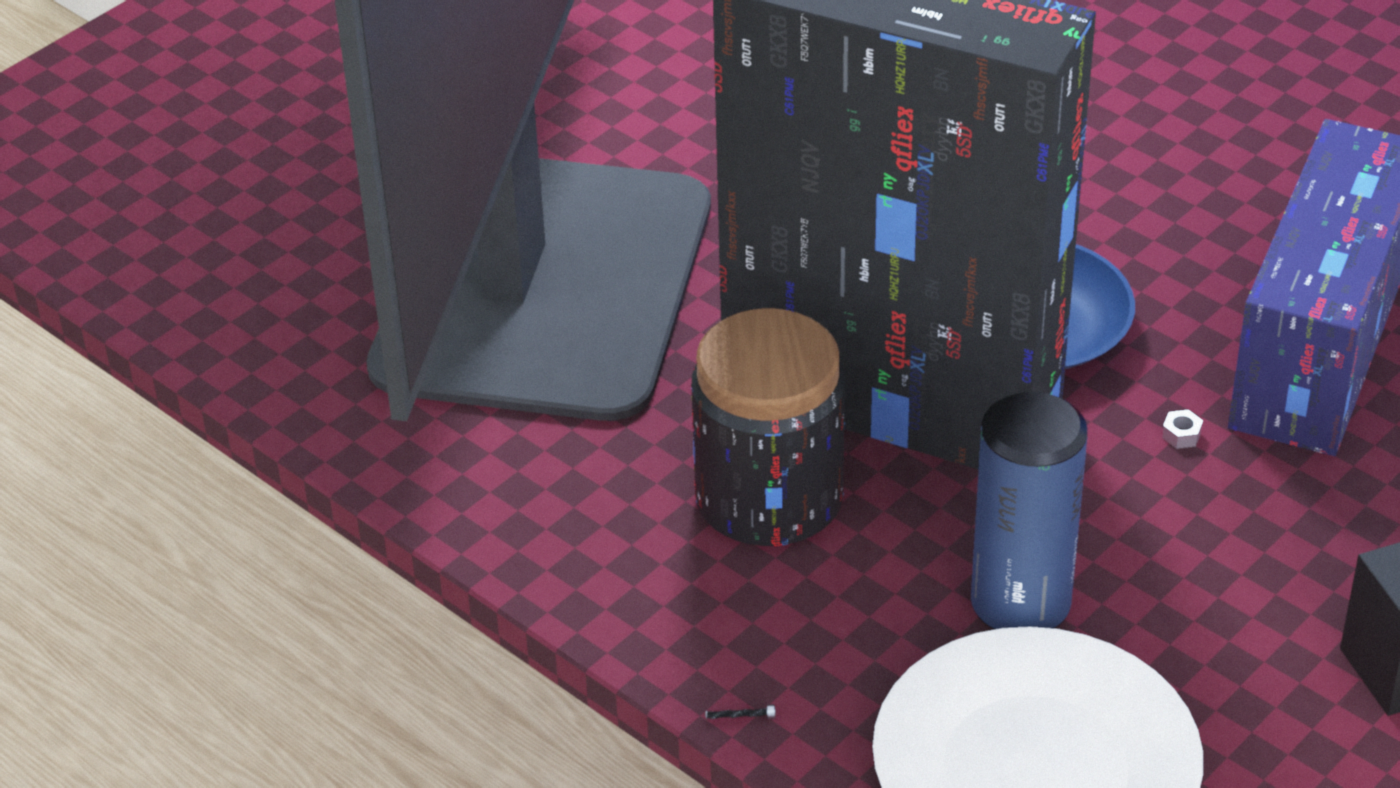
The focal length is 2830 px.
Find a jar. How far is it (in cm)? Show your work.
Pixel: (768, 427)
Endpoints: (768, 309), (768, 545)
Apparent size = 545 - 309 = 236 px
True size ≈ 12.8 cm
Depth = focal length * true size / apparent size = 2830 * 12.8 / 236 = 153.5 cm
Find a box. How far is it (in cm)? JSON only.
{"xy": [1322, 293], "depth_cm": 153.9}
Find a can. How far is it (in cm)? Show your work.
Pixel: (1028, 511)
Endpoints: (976, 508), (1079, 514)
Apparent size = sqrt((1079 - 976)^2 + (514 - 508)^2) = 103 px
True size ≈ 5.2 cm
Depth = focal length * true size / apparent size = 2830 * 5.2 / 103 = 142.9 cm
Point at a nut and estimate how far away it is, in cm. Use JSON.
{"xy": [1182, 423], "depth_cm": 159.9}
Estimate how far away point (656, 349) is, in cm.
164.6
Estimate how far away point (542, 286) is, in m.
1.690
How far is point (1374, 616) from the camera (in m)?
1.430
